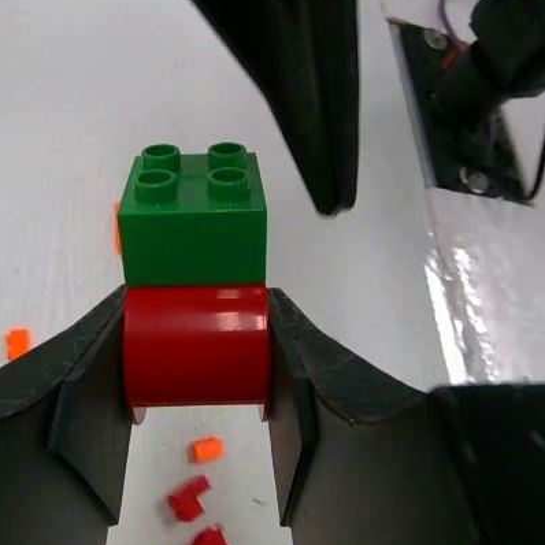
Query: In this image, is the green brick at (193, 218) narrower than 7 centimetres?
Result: Yes.
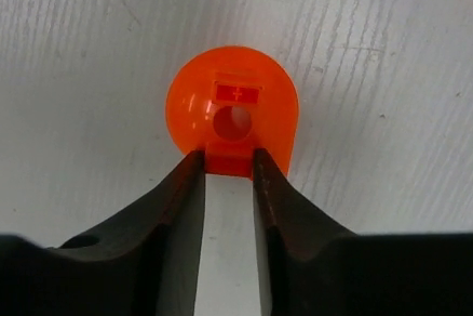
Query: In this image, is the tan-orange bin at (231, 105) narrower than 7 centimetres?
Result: Yes.
